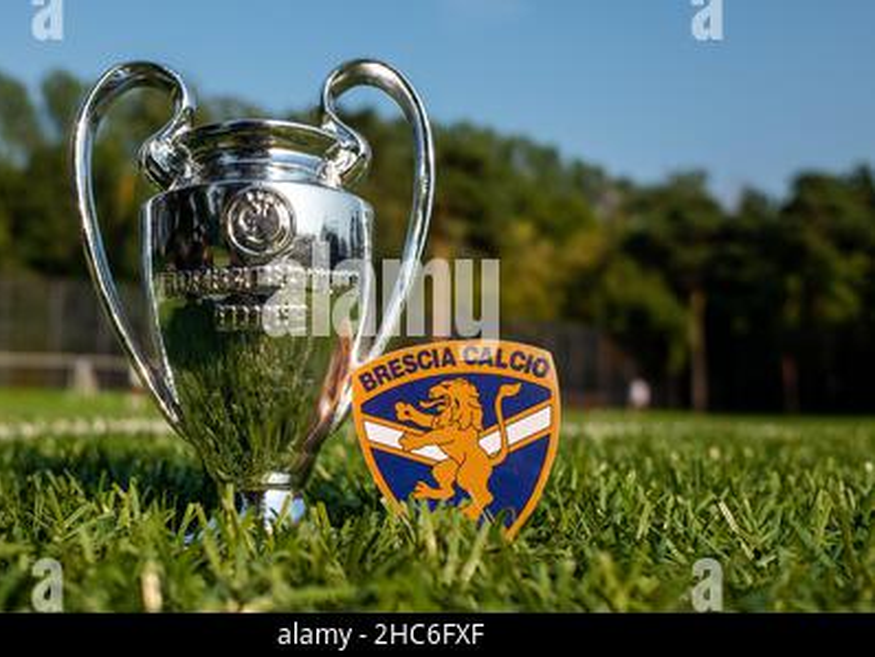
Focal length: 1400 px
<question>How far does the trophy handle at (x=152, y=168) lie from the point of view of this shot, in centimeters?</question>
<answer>The camera is 45 cm from the trophy handle at (x=152, y=168).</answer>
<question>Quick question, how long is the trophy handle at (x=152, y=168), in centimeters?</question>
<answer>It measures roughly 12 cm.</answer>
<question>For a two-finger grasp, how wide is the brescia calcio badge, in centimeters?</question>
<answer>Just about 6 cm.</answer>
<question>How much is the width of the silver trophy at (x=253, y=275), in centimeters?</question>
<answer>Approximately 12 cm.</answer>
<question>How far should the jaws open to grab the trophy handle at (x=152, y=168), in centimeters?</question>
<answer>Maybe 3 cm.</answer>
